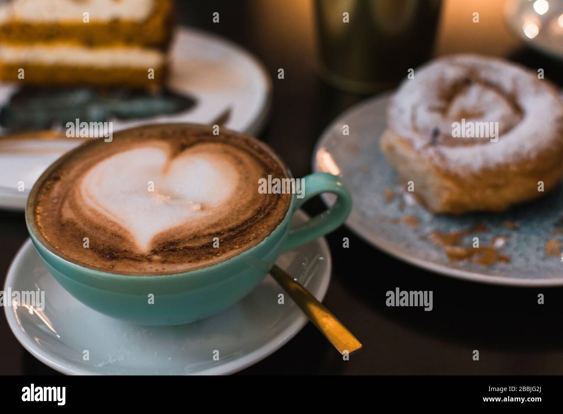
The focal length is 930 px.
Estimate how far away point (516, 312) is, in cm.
41.8
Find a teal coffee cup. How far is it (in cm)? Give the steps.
Pixel: (192, 283)
Endpoints: (48, 294), (345, 219)
Apparent size = √((345 − 48)² + (294 − 219)²) = 306 px
Physical size ≈ 11.9 cm
Distance from the camera = focal length × physical size / apparent size = 930 × 11.9 / 306 = 36.2 cm
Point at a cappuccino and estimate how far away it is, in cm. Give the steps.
Pixel: (159, 198)
Endpoints: (35, 212), (289, 176)
Apparent size = √((289 − 35)² + (212 − 176)²) = 257 px
Physical size ≈ 10.6 cm
Distance from the camera = focal length × physical size / apparent size = 930 × 10.6 / 257 = 38.4 cm
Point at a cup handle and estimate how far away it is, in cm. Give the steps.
Pixel: (325, 217)
Endpoints: (284, 251), (338, 178)
Apparent size = √((338 − 284)² + (251 − 178)²) = 91 px
Physical size ≈ 3.9 cm
Distance from the camera = focal length × physical size / apparent size = 930 × 3.9 / 91 = 39.9 cm
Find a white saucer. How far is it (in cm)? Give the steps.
Pixel: (161, 344)
Endpoints: (15, 334), (324, 296)
Apparent size = √((324 − 15)² + (334 − 296)²) = 311 px
Physical size ≈ 12.7 cm
Distance from the camera = focal length × physical size / apparent size = 930 × 12.7 / 311 = 38.0 cm
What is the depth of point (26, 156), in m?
0.521
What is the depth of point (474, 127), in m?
0.479
